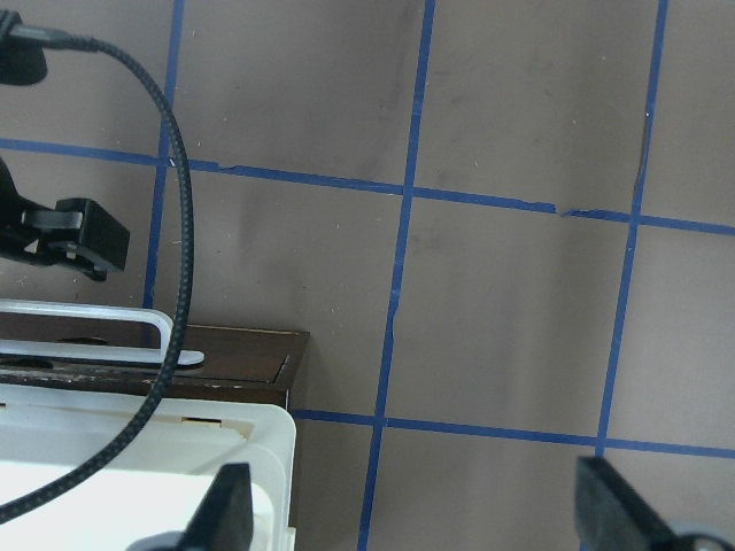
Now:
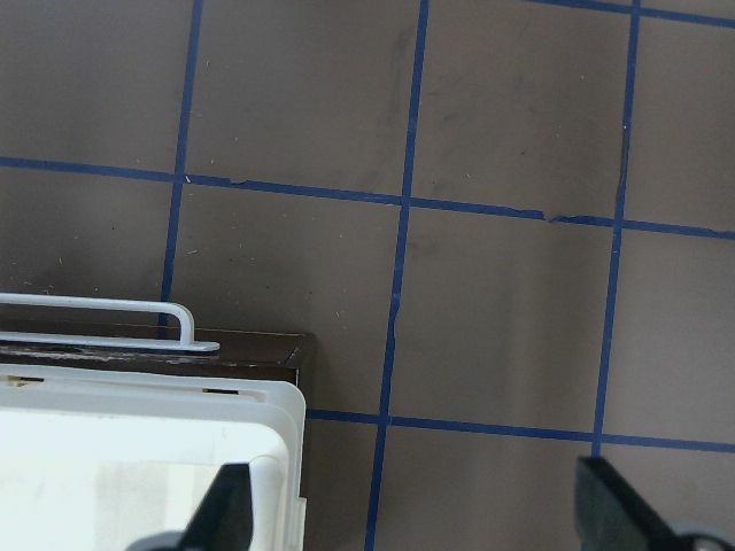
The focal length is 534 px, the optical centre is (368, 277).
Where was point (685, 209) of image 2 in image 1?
[706, 205]
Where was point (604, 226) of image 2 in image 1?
[620, 222]
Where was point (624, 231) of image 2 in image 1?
[640, 227]
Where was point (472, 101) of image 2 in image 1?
[483, 82]
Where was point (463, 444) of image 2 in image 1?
[462, 447]
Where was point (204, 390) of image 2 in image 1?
[183, 420]
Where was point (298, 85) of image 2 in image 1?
[292, 60]
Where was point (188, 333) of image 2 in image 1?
[169, 343]
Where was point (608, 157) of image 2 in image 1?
[627, 147]
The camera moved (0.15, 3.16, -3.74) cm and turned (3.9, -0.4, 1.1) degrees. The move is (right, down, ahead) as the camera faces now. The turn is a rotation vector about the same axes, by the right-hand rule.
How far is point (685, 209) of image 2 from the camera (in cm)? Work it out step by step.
Same point in image 1: (706, 205)
Lens distortion: small
Without the rotation = (706, 205) rotated by (-3.9, 0.4, -1.1) degrees = (708, 235)
Disparity in y = 235 - 209 = 26 px
Pixels from centre = 235 - 277 = -42 px
Depth = (focal length × move down - pixels from centre × move ahead) / disparity = (534 × 3.16 - (-42) × (-3.74)) / 26 = (1687.44 - 157.08) / 26 = 1530.36 / 26 = 58.9 cm
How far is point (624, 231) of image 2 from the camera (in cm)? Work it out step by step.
Same point in image 1: (640, 227)
Lens distortion: small
Without the rotation = (640, 227) rotated by (-3.9, 0.4, -1.1) degrees = (643, 258)
Disparity in y = 258 - 231 = 27 px
Pixels from centre = 258 - 277 = -19 px
Depth = (focal length × move down - pixels from centre × move ahead) / disparity = (534 × 3.16 - (-19) × (-3.74)) / 27 = (1687.44 - 71.06) / 27 = 1616.38 / 27 = 59.9 cm
